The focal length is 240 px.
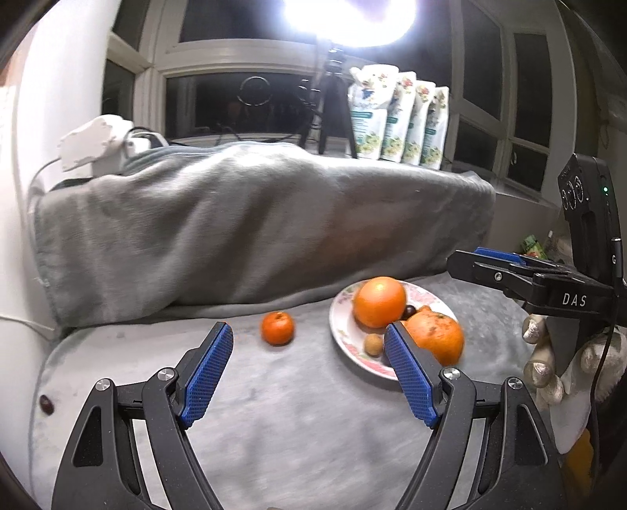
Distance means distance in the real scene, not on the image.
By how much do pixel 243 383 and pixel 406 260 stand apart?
0.321 meters

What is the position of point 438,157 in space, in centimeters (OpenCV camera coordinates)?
(32.6, -26.0, 50.5)

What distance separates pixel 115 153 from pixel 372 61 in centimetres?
107.8

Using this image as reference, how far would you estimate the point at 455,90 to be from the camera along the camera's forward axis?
0.974 metres

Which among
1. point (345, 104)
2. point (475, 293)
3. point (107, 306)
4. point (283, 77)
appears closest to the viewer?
point (107, 306)

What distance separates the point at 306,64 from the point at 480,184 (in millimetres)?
844

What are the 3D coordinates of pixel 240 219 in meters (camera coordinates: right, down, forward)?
(-0.077, -0.047, 0.260)

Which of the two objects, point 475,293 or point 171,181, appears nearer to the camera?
point 171,181

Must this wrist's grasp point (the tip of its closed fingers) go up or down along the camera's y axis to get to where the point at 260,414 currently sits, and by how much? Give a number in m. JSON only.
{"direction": "down", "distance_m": 0.115}

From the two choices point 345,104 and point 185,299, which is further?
point 345,104

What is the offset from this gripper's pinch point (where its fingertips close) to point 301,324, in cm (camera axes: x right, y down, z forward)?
(-1.0, 4.9, 17.9)

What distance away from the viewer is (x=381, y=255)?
1.218ft

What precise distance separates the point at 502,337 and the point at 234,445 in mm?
399

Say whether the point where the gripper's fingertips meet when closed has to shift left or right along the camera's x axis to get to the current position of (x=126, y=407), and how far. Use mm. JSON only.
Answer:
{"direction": "left", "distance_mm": 65}

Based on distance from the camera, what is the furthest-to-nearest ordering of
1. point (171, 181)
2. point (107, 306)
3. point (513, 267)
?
point (107, 306) > point (171, 181) > point (513, 267)

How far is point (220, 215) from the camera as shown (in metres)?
0.246

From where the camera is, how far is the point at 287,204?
27.8cm

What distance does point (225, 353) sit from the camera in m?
0.106

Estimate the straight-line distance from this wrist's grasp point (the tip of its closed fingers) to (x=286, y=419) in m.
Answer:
0.137

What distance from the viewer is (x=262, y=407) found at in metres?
0.205

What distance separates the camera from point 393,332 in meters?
0.107

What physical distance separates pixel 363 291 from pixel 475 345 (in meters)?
0.196

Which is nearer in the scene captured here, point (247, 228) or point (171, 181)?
point (171, 181)

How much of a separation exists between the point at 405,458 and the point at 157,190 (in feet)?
1.178

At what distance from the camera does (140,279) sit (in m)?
0.241

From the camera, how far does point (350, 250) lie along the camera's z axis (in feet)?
1.111

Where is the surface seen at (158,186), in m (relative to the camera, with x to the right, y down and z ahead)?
(-0.156, -0.077, 0.207)
